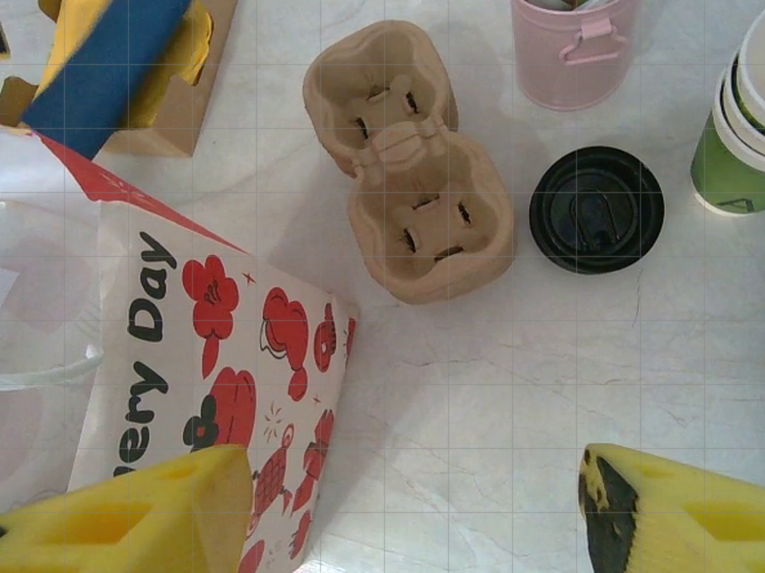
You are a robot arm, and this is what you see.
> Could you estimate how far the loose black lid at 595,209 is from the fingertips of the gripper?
~325mm
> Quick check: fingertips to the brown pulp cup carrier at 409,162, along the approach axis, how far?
~290mm
